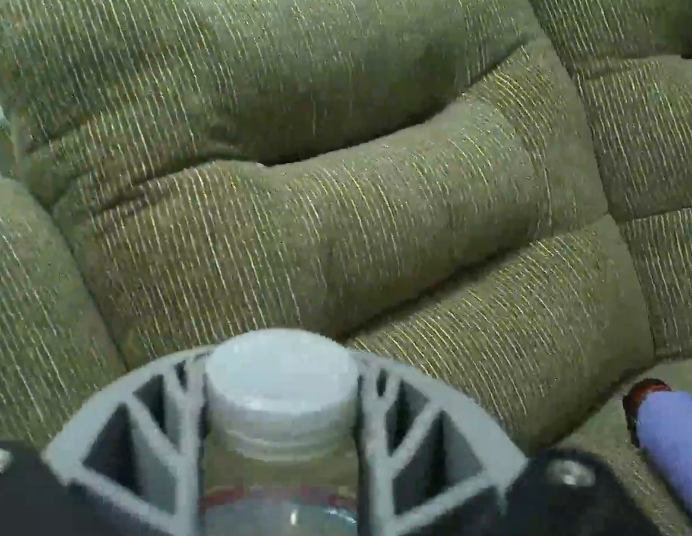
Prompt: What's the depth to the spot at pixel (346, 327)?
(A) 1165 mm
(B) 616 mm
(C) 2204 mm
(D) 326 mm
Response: (B)

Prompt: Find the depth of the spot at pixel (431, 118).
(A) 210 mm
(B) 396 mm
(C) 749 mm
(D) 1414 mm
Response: (C)

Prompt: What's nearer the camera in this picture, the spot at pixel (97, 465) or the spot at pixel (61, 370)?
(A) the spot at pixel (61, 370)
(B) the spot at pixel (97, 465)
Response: (B)

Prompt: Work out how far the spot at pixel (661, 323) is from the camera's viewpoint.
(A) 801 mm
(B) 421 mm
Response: (A)

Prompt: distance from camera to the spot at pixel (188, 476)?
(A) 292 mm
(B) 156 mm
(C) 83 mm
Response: (C)

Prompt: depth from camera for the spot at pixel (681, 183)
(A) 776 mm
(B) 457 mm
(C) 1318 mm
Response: (A)

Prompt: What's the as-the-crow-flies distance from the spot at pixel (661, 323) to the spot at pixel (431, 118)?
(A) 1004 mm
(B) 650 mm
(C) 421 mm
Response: (C)

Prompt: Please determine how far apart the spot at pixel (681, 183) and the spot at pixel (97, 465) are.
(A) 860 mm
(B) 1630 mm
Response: (A)

